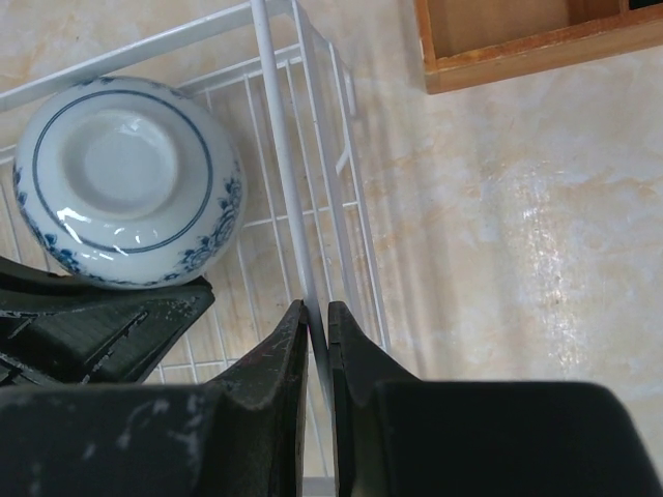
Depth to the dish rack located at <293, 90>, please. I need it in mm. 271 millimetres.
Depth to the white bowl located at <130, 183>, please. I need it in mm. 173 millimetres.
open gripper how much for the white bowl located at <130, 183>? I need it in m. 0.100 metres.
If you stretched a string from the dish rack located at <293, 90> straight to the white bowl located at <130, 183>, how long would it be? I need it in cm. 14.0 centimetres.
